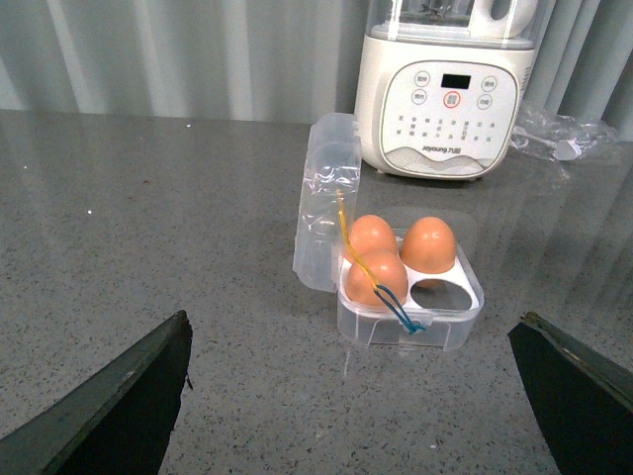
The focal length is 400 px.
<question>how far away is the spot at (x=173, y=356) from the camera in this shot
Options: 46 cm | 9 cm | 15 cm | 27 cm</question>
<answer>9 cm</answer>
<question>Say whether the spot at (x=108, y=148) is located less than 42 cm from the camera that shot this.
Options: No | Yes</question>
<answer>No</answer>
<question>What is the direct line distance between the spot at (x=496, y=38) and the spot at (x=136, y=86)?
Options: 33 cm | 60 cm | 110 cm | 18 cm</question>
<answer>60 cm</answer>
<question>How far back from the lens is the spot at (x=375, y=205)?
Options: 94 cm | 48 cm</question>
<answer>48 cm</answer>
<question>Which is closer: the spot at (x=164, y=289), the spot at (x=496, y=38)?
Options: the spot at (x=496, y=38) | the spot at (x=164, y=289)</question>
<answer>the spot at (x=164, y=289)</answer>
<question>Now determine: the spot at (x=260, y=380) or the spot at (x=136, y=86), which is farther from the camera?
Options: the spot at (x=260, y=380) | the spot at (x=136, y=86)</question>
<answer>the spot at (x=136, y=86)</answer>
